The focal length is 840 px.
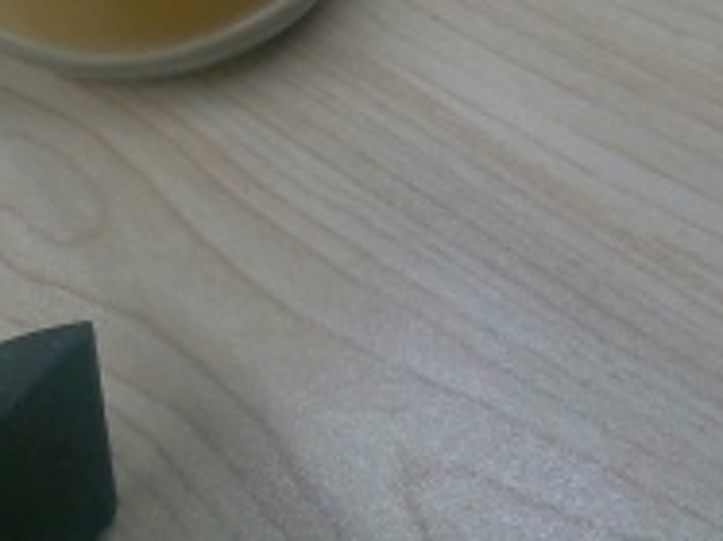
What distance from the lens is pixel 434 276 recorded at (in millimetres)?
141

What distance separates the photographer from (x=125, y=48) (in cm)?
15.6

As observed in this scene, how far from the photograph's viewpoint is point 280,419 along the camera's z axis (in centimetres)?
13.1

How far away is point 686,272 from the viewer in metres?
0.137

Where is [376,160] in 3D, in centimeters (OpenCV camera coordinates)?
(0.3, -2.0, 15.4)

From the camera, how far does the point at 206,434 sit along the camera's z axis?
131mm

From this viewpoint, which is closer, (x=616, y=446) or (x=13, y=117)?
(x=616, y=446)

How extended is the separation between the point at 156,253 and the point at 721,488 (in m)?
0.099

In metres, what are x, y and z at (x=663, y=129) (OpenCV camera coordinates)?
(0.056, -0.026, 0.152)

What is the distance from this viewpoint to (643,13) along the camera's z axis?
16.6 cm

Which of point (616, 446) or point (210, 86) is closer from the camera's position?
point (616, 446)

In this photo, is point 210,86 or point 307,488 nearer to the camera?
point 307,488

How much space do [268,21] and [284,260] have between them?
48 mm

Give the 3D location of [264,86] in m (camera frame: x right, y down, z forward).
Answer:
(-0.018, -0.035, 0.164)

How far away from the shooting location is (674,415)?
4.93 inches

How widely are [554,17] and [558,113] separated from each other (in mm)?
25

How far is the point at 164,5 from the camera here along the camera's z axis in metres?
0.149

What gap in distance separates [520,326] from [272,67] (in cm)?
7.2

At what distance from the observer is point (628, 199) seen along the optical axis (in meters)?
0.145

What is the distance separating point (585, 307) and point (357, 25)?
2.95 inches

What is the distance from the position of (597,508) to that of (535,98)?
3.04 inches
